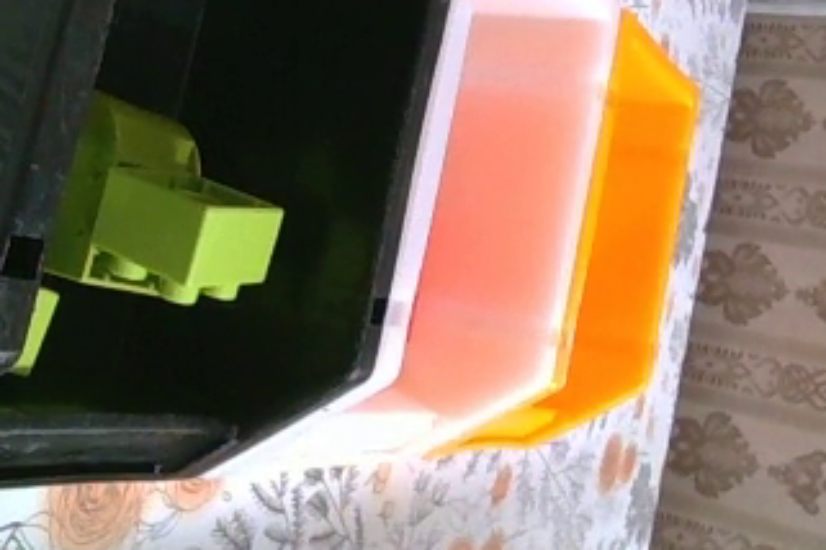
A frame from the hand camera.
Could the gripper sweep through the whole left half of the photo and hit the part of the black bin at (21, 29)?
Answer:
yes
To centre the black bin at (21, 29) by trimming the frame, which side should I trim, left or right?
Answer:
right
